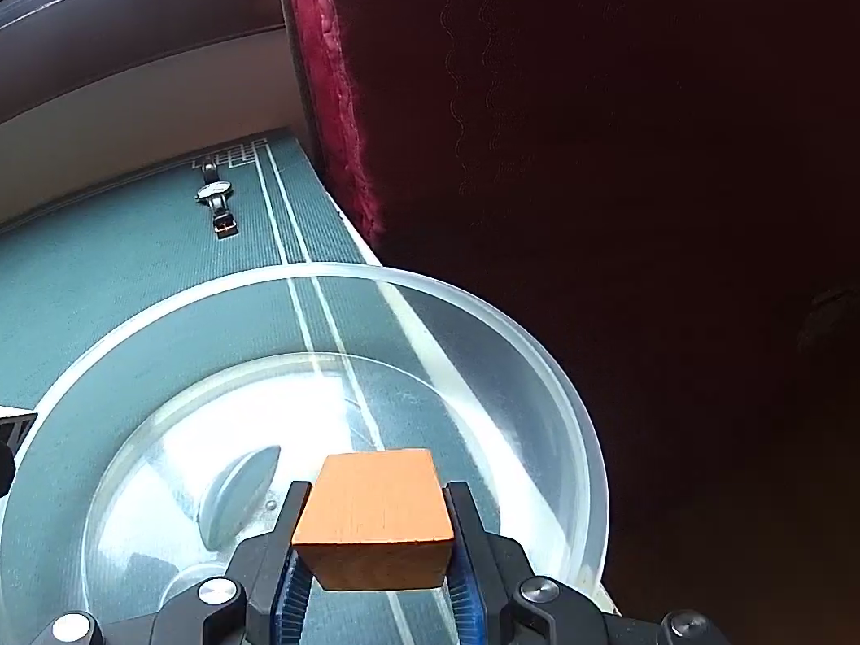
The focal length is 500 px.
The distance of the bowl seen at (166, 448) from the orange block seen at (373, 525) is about 0.148 m.
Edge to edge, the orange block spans 0.030 m.
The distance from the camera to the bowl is 0.208 m.
